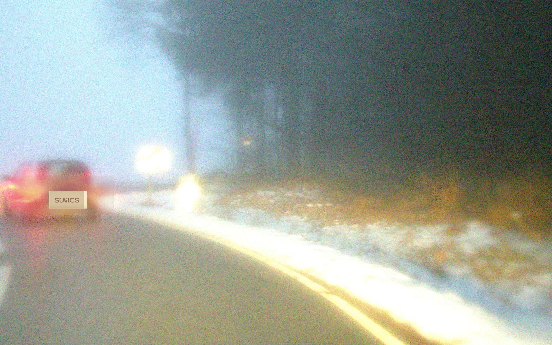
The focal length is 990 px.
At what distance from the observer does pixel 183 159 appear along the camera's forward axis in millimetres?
25320

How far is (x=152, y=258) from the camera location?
14.2 m

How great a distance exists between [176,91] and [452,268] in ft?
41.2

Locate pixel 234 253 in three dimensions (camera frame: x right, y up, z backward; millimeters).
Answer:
(-593, -1243, -14563)

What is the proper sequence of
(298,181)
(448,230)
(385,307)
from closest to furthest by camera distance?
(385,307)
(448,230)
(298,181)

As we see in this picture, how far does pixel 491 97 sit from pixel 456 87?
74 centimetres

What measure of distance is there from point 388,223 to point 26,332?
1233 cm

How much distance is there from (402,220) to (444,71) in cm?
313

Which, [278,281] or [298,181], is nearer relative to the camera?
[278,281]

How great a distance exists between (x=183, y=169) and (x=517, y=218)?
10297 millimetres

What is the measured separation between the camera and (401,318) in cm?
864

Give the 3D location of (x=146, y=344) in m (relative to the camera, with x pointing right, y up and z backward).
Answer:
(-1.02, -1.40, -7.90)

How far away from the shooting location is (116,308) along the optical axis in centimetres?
982

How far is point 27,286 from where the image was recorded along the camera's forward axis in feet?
38.2

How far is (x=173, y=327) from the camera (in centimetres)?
871

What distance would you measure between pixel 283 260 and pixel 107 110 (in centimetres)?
1277

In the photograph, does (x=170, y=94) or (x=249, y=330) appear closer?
(x=249, y=330)

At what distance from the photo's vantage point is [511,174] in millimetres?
18670

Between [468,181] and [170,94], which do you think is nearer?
[468,181]

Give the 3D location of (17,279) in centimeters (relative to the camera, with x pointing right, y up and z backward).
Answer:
(-316, -135, -1210)

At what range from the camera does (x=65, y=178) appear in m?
20.4

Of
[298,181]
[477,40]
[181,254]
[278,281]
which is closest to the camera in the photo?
[278,281]

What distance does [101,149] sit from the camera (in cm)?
2499
